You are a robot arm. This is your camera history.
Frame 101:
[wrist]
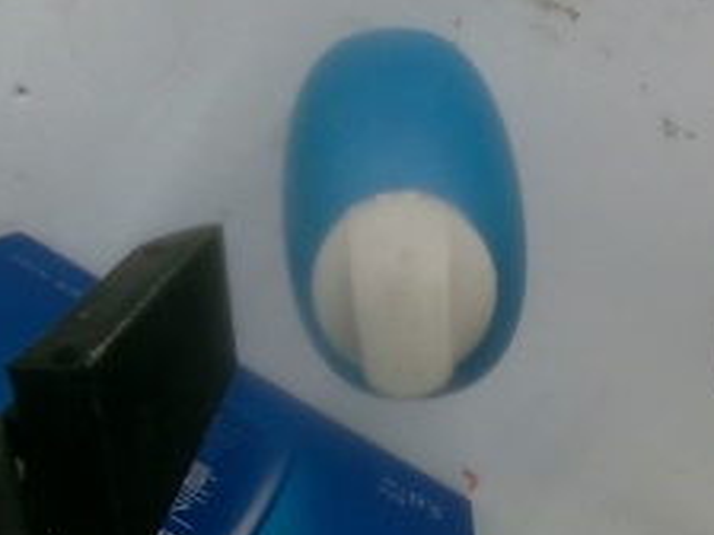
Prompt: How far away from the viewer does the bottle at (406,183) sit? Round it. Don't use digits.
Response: thirteen centimetres

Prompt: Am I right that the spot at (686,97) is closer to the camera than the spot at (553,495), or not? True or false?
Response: true

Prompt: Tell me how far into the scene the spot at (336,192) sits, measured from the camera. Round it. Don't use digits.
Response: thirteen centimetres

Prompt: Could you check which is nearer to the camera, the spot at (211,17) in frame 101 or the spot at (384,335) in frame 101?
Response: the spot at (384,335) in frame 101

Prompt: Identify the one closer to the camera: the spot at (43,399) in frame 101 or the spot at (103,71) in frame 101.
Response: the spot at (43,399) in frame 101

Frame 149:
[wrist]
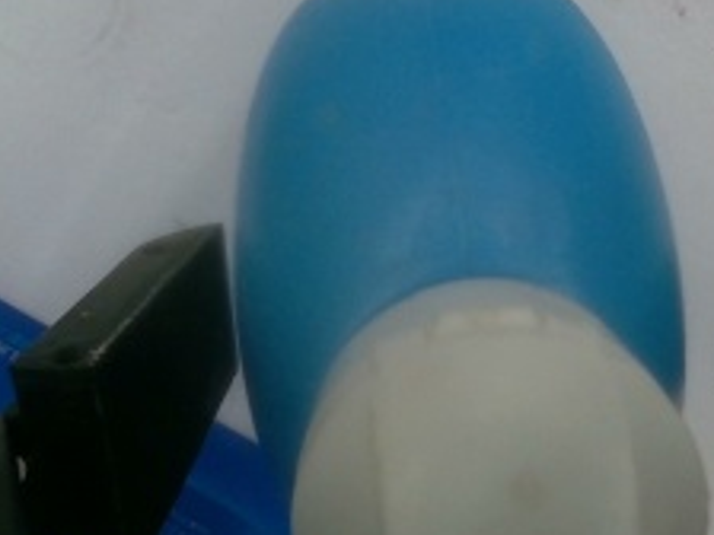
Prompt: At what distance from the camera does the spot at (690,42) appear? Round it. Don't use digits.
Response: twenty-two centimetres

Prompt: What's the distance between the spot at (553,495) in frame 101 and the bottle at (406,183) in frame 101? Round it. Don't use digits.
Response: twenty-six centimetres

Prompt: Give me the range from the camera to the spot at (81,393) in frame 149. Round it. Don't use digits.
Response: seven centimetres

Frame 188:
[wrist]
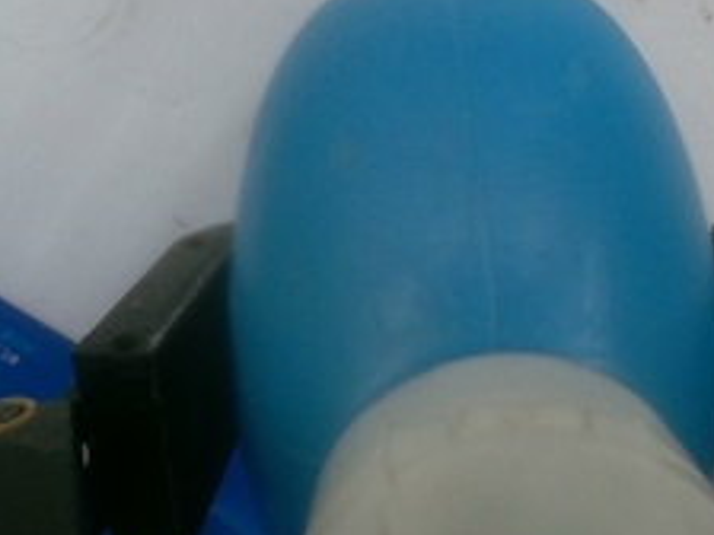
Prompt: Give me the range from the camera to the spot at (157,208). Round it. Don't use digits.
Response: twenty-three centimetres

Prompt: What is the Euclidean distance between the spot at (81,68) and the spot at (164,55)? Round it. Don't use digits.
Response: three centimetres

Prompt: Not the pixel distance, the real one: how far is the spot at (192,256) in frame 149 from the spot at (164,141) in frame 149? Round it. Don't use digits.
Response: fifteen centimetres

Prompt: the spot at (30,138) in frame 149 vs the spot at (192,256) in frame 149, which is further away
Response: the spot at (30,138) in frame 149

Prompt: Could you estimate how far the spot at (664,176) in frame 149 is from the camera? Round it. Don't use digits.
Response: twenty-three centimetres

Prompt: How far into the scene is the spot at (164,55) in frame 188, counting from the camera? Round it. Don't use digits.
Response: twenty-two centimetres

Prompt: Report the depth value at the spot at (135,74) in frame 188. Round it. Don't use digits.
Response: twenty-two centimetres

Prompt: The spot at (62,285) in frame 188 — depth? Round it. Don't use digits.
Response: twenty-four centimetres

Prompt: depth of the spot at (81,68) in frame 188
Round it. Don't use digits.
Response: twenty-two centimetres

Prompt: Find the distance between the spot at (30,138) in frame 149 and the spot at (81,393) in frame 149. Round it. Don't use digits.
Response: nineteen centimetres

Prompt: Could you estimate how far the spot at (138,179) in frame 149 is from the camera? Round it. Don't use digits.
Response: twenty-four centimetres

